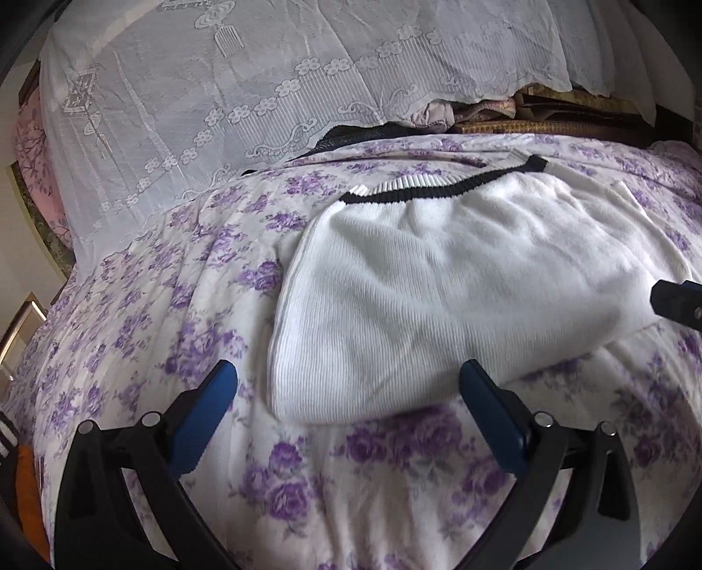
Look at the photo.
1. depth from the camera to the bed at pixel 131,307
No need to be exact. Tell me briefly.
It's roughly 0.27 m from the lens.
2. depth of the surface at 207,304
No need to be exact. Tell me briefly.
It's roughly 0.21 m from the lens.
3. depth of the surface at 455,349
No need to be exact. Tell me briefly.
It's roughly 0.13 m from the lens.
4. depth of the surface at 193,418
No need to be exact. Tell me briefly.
It's roughly 0.07 m from the lens.
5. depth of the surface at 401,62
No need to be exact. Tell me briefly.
It's roughly 0.38 m from the lens.
